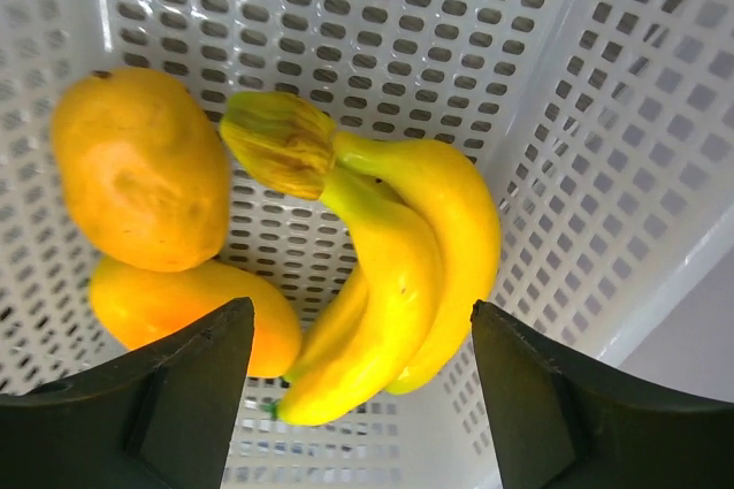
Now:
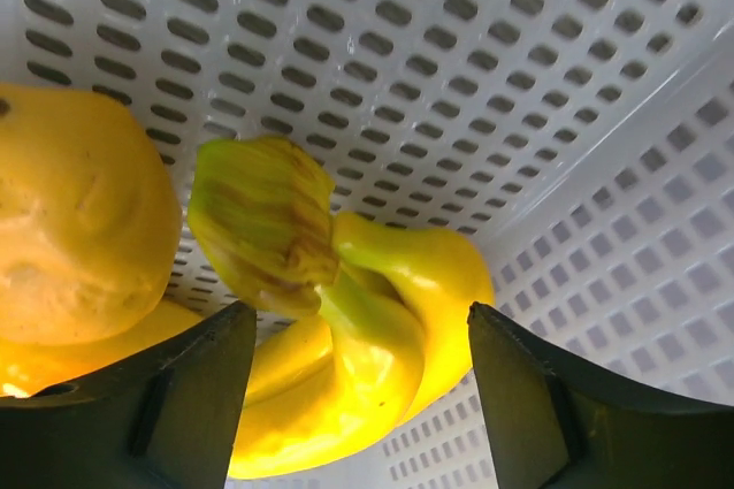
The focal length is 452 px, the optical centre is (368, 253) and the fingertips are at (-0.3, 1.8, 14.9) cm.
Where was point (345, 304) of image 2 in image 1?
[346, 192]
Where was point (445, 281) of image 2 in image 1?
[438, 181]
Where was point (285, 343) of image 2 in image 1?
[343, 293]
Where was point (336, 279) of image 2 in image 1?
[332, 165]
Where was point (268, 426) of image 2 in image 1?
[330, 357]
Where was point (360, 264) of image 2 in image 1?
[360, 170]
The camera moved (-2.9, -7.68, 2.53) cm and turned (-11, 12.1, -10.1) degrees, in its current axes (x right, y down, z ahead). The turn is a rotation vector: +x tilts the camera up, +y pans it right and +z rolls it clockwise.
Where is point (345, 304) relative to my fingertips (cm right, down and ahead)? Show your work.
Same point in image 1: (346, 192)
Lens distortion: small
Corrected for the turn = (346, 192) rotated by (11, -12.1, 10.1) degrees = (265, 85)
Disparity in y = 85 − 304 = -219 px
Pixels from centre = 85 − 253 = -168 px
Depth = (focal length × move down − pixels from centre × move ahead) / disparity = (452 × (-7.68) − (-168) × 2.53) / (-219) = (-3471.36 − (-425.04)) / (-219) = -3046.32 / (-219) = 13.9 cm
Right of the camera = (x − centre x) × depth / focal length = (345 − 368) × 13.9 / 452 = -0.7 cm
Down from the camera = (y − centre y) × depth / focal length = (304 − 253) × 13.9 / 452 = 1.6 cm
Offset = (right, down, depth) − fingertips = (-0.7, 1.6, 13.9) − (-0.3, 1.8, 14.9) = (-0.4, -0.2, -1.0) cm
Between the fingers? yes
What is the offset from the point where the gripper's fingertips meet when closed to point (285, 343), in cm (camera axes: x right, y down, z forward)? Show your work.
Same point in image 1: (343, 293)
Lens distortion: small
Corrected for the turn = (343, 293) rotated by (11, -12.1, 10.1) degrees = (245, 192)
Disparity in y = 192 − 343 = -151 px
Pixels from centre = 192 − 253 = -61 px
Depth = (focal length × move down − pixels from centre × move ahead) / disparity = (452 × (-7.68) − (-61) × 2.53) / (-151) = (-3471.36 − (-154.33)) / (-151) = -3317.03 / (-151) = 22.0 cm
Right of the camera = (x − centre x) × depth / focal length = (285 − 368) × 22.0 / 452 = -4.0 cm
Down from the camera = (y − centre y) × depth / focal length = (343 − 253) × 22.0 / 452 = 4.4 cm
Offset = (right, down, depth) − fingertips = (-4.0, 4.4, 22.0) − (-0.3, 1.8, 14.9) = (-3.7, 2.6, 7.1) cm
Between the fingers? no
